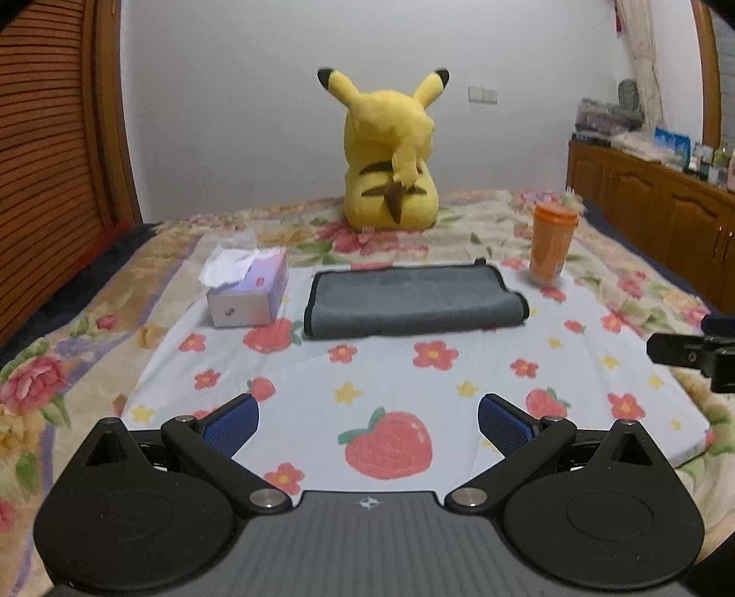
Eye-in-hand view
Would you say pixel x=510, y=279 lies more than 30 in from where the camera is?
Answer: no
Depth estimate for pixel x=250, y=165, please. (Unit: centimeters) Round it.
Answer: 158 cm
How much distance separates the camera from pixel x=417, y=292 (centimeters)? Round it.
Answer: 50 cm
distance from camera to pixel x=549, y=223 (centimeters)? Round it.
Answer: 47 cm
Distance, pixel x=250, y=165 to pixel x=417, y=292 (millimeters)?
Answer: 1494 mm
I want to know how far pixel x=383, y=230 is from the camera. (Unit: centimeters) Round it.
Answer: 79 cm
